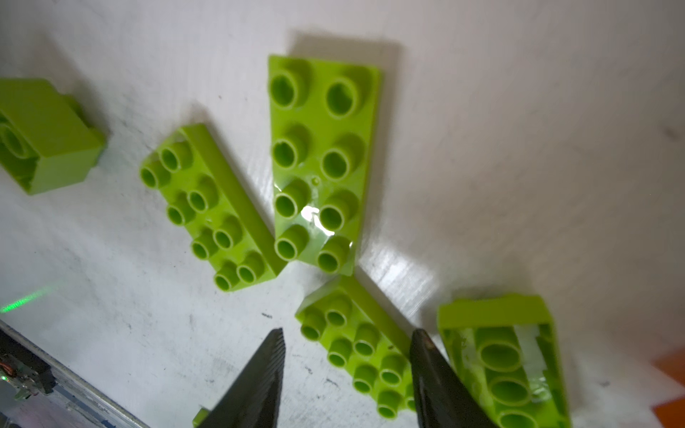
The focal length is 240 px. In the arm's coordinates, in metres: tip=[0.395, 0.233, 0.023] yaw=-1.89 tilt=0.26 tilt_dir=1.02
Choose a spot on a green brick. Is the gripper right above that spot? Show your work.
Green brick: pixel (186, 168)
Spot straight below the gripper: (350, 343)
Error right in the image ≈ -0.062 m
Error up in the image ≈ 0.062 m
Image right, in the arm's axes = (cos(yaw), sin(yaw)) = (cos(-1.89), sin(-1.89)) = (-0.314, -0.949)
Image up, in the arm's axes = (-sin(yaw), cos(yaw)) = (0.949, -0.314)
Move = error right × image right + error up × image up = -0.062 × (-0.314, -0.949) + 0.062 × (0.949, -0.314) = (0.078, 0.039) m
Goal = tip + move = (0.395, 0.233) + (0.078, 0.039) = (0.473, 0.272) m
Length of the move = √(0.078² + 0.039²) = 0.087 m
Lined up (within 0.02 m)? 0.087 ≥ 0.02, so no
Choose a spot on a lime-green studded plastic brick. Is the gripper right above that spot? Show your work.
Lime-green studded plastic brick: pixel (324, 95)
Spot straight below the gripper: (350, 343)
Error right in the image ≈ -0.007 m
Error up in the image ≈ 0.085 m
Image right, in the arm's axes = (cos(yaw), sin(yaw)) = (cos(-1.89), sin(-1.89)) = (-0.314, -0.949)
Image up, in the arm's axes = (-sin(yaw), cos(yaw)) = (0.949, -0.314)
Move = error right × image right + error up × image up = -0.007 × (-0.314, -0.949) + 0.085 × (0.949, -0.314) = (0.083, -0.020) m
Goal = tip + move = (0.395, 0.233) + (0.083, -0.020) = (0.478, 0.213) m
Length of the move = √(0.083² + (-0.020)²) = 0.085 m
Lined up (within 0.02 m)? 0.085 ≥ 0.02, so no
